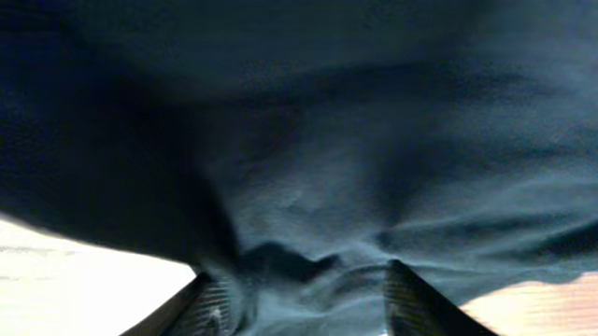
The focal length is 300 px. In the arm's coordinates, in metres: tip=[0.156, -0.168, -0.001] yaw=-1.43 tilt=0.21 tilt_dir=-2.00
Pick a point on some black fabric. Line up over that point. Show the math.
Black fabric: pixel (283, 143)
Spot straight below the gripper: (295, 258)
Error right in the image ≈ -0.002 m
Error up in the image ≈ 0.043 m
Image right, in the arm's axes = (cos(yaw), sin(yaw)) = (cos(-1.43), sin(-1.43)) = (0.140, -0.990)
Image up, in the arm's axes = (-sin(yaw), cos(yaw)) = (0.990, 0.140)
Move = error right * image right + error up * image up = -0.002 * (0.140, -0.990) + 0.043 * (0.990, 0.140) = (0.042, 0.008) m
New position = tip + move = (0.156, -0.168) + (0.042, 0.008) = (0.198, -0.160) m
Distance to move = sqrt(0.042^2 + 0.008^2) = 0.043 m
Lined up before moving (within 0.02 m)? 0.043 >= 0.02, so no
